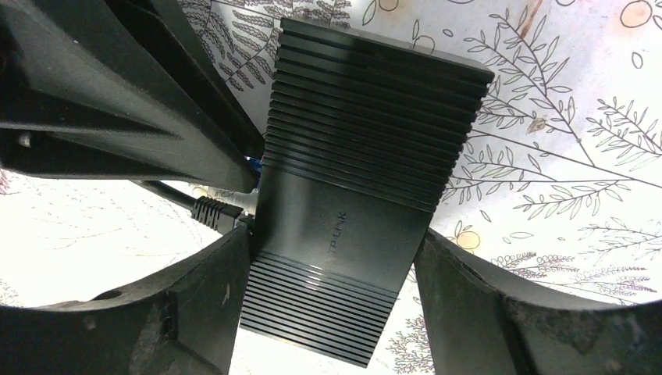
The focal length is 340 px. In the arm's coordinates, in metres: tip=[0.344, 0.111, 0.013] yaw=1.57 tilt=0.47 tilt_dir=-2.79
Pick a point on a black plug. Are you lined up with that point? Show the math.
Black plug: pixel (217, 211)
Going straight down, the gripper lands at: (332, 232)
Offset right in the picture ≈ -0.053 m
Offset up in the picture ≈ 0.007 m
Picture right, in the arm's axes = (cos(yaw), sin(yaw)) = (cos(1.57), sin(1.57)) = (0.001, 1.000)
Picture up, in the arm's axes = (-sin(yaw), cos(yaw)) = (-1.000, 0.001)
Move = offset right × picture right + offset up × picture up = -0.053 × (0.001, 1.000) + 0.007 × (-1.000, 0.001) = (-0.007, -0.053) m
New position = tip + move = (0.344, 0.111) + (-0.007, -0.053) = (0.337, 0.058) m
Distance to move = √((-0.007)² + (-0.053)²) = 0.053 m
Lined up (within 0.02 m)? 0.053 ≥ 0.02, so no
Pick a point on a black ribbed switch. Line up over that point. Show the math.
Black ribbed switch: pixel (344, 194)
Going straight down, the gripper lands at: (332, 232)
Offset right in the picture ≈ 0.008 m
Offset up in the picture ≈ 0.027 m
Picture right, in the arm's axes = (cos(yaw), sin(yaw)) = (cos(1.57), sin(1.57)) = (0.001, 1.000)
Picture up, in the arm's axes = (-sin(yaw), cos(yaw)) = (-1.000, 0.001)
Move = offset right × picture right + offset up × picture up = 0.008 × (0.001, 1.000) + 0.027 × (-1.000, 0.001) = (-0.027, 0.008) m
New position = tip + move = (0.344, 0.111) + (-0.027, 0.008) = (0.317, 0.119) m
Distance to move = √((-0.027)² + 0.008²) = 0.028 m
Lined up already (within 0.02 m)? 0.028 ≥ 0.02, so no
